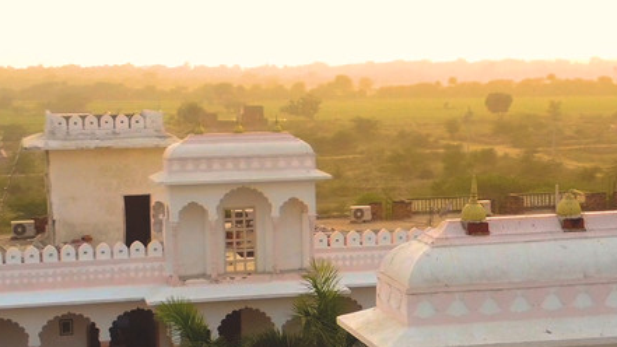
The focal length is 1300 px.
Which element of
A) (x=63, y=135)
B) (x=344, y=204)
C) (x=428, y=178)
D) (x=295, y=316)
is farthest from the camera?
(x=428, y=178)

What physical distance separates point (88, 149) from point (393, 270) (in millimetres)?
13808

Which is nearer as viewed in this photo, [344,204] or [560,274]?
[560,274]

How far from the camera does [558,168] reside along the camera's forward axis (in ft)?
239

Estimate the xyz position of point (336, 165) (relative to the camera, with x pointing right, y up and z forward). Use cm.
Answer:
(160, 44, 7417)

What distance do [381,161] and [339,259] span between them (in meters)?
56.5

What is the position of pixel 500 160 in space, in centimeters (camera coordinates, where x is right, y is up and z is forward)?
(1129, 78, 7649)

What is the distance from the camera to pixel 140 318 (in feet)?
65.3

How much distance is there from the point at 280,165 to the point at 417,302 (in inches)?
420

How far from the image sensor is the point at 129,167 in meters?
21.2

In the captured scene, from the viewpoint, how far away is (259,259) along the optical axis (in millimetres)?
18376

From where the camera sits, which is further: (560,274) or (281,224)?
(281,224)

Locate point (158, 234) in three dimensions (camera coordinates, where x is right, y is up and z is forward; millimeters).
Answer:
(-2426, -988, 21126)

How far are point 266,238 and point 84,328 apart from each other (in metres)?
3.19

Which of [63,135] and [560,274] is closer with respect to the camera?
[560,274]

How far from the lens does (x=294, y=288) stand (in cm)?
1782

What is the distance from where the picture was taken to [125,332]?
19908mm

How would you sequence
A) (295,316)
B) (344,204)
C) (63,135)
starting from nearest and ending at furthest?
(295,316), (63,135), (344,204)

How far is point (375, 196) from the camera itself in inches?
1983

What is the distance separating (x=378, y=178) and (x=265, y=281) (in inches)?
2042

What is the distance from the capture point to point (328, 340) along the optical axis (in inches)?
579

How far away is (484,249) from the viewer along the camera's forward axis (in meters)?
7.69

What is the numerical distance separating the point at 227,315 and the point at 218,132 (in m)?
2.65
